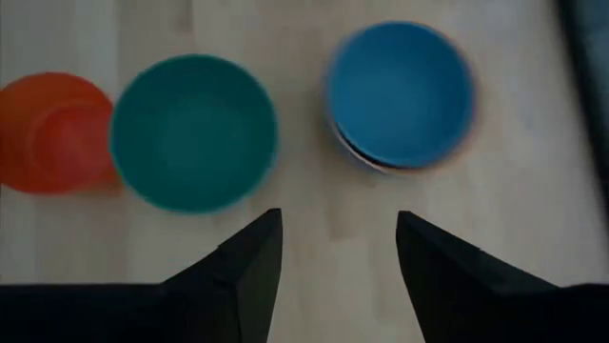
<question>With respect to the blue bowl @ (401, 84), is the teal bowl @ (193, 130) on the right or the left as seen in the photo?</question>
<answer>left</answer>
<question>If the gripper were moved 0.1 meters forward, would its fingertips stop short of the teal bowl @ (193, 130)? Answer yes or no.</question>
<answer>Yes</answer>
